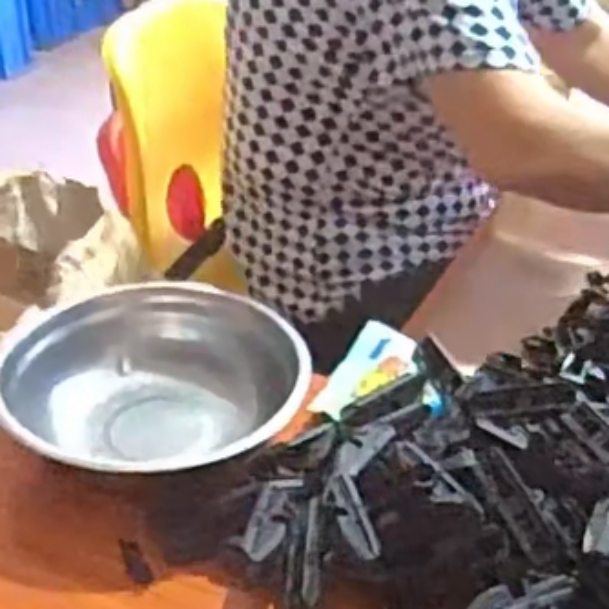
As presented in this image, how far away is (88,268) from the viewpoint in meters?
0.900

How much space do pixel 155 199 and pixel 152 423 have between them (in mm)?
498

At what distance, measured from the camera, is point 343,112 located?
1.055 m

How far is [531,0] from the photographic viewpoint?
4.045ft

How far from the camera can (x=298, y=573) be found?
61.4 cm

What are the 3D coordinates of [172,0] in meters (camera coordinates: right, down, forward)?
(-0.147, -0.347, 1.247)

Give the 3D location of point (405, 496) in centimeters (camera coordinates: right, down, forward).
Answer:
(6.2, 11.8, 62.7)

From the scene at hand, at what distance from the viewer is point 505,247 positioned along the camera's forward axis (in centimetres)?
106.4

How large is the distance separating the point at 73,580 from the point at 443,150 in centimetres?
63.5

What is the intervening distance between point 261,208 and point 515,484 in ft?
2.019

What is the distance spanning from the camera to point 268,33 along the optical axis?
3.450 ft

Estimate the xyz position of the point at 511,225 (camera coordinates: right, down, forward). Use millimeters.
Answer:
(217, -83, 1073)

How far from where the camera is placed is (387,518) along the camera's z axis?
2.055 ft

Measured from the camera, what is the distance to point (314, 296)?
1.138m

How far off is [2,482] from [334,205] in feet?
1.650

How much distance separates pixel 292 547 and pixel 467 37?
0.453 m

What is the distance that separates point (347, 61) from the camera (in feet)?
3.331
